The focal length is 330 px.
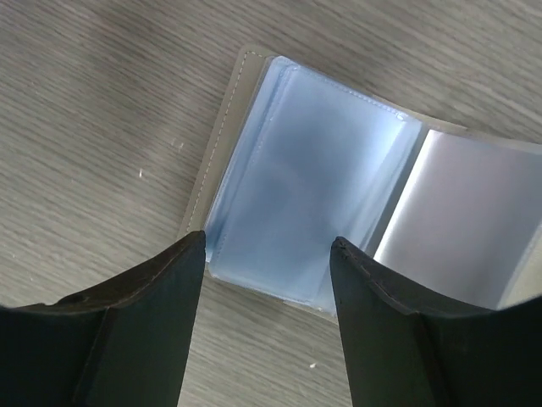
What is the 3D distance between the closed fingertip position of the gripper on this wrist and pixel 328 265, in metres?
0.031

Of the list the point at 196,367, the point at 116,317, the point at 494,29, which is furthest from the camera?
the point at 196,367

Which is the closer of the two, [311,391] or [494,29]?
[494,29]

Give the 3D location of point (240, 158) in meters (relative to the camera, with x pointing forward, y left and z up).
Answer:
(0.145, 0.014, 0.019)

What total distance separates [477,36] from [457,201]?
7.0 cm

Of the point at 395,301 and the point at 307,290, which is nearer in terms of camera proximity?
the point at 395,301

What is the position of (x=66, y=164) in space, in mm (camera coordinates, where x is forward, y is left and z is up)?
(152, 95, 18)

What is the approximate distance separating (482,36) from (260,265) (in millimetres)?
137

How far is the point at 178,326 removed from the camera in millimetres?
108

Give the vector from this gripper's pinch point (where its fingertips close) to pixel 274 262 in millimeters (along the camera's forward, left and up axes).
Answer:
(3, -4, -9)

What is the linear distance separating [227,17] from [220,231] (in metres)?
0.092

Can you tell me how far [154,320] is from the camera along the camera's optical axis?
0.087 meters

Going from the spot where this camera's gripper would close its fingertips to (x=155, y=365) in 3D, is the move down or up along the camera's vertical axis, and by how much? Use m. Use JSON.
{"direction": "down", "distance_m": 0.025}

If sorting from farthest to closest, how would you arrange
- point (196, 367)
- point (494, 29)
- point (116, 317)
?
point (196, 367) → point (494, 29) → point (116, 317)

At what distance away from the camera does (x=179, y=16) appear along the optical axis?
140 mm

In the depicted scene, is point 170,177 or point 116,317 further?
point 170,177

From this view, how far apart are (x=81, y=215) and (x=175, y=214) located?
1.79 inches

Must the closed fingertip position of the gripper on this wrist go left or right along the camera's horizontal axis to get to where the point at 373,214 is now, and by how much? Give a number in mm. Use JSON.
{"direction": "right", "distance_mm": 49}

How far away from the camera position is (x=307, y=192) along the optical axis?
0.478ft

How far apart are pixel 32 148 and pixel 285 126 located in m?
0.117

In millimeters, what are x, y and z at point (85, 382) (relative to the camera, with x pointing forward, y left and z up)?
(60, 34, -33)

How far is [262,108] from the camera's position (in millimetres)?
140

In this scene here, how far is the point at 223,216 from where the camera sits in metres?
0.149

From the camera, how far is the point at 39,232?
0.158 meters

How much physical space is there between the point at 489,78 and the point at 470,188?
48 mm

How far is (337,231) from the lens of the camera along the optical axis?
0.493 ft

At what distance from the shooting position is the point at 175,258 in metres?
0.111
